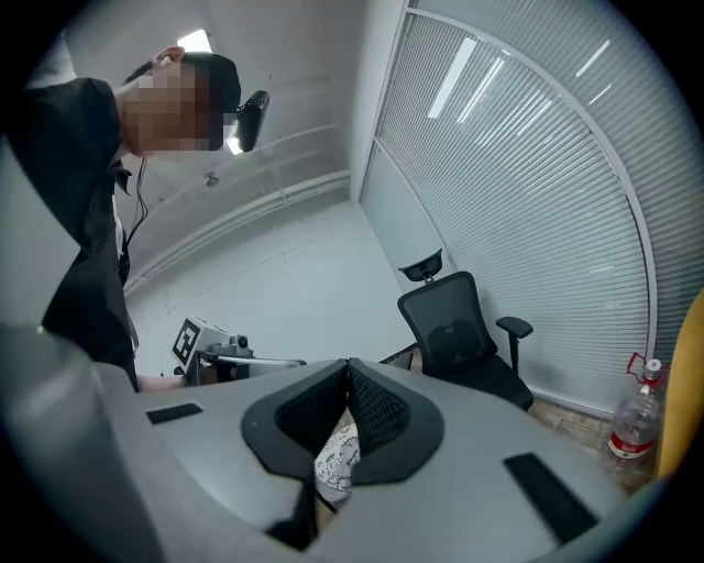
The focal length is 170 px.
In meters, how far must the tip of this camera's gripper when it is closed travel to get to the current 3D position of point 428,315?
1.079

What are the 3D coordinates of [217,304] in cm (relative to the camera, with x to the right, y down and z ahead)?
(-216.8, 39.7, 225.0)

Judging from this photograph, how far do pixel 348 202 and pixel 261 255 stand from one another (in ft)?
5.448

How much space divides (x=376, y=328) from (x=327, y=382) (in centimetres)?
240.7

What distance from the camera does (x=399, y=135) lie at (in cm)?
104.9

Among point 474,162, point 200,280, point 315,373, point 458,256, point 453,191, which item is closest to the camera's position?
point 315,373

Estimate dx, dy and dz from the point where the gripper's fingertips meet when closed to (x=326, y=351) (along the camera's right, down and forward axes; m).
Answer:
(-0.361, 0.980, 2.164)

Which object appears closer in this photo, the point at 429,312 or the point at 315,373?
the point at 315,373

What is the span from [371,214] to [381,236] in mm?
350

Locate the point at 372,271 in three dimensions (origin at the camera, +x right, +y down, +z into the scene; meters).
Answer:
(0.307, -0.126, 2.481)

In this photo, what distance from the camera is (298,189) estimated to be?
211.4cm

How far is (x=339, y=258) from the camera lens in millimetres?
2492

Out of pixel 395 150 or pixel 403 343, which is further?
pixel 403 343

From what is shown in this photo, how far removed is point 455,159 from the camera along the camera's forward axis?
29.76 inches

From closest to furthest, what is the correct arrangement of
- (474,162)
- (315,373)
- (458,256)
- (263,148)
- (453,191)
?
(315,373) → (474,162) → (453,191) → (458,256) → (263,148)

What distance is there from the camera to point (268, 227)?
8.266 feet

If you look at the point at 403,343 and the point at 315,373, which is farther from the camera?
the point at 403,343

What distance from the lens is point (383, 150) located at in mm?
1290

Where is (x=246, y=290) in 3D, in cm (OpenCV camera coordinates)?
(-161.7, 17.6, 232.6)

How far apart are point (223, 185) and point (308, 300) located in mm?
2128

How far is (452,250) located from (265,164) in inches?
100.68

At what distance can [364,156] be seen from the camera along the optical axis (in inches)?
65.34

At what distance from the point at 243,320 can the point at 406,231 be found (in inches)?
100.00

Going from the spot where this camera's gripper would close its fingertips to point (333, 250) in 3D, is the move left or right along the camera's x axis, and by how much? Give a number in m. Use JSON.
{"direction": "left", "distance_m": 0.268}

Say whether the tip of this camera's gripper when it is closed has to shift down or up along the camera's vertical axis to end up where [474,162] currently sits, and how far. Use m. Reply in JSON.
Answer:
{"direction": "up", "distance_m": 0.676}

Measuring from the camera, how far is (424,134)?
85.0 cm

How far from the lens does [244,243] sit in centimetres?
244.7
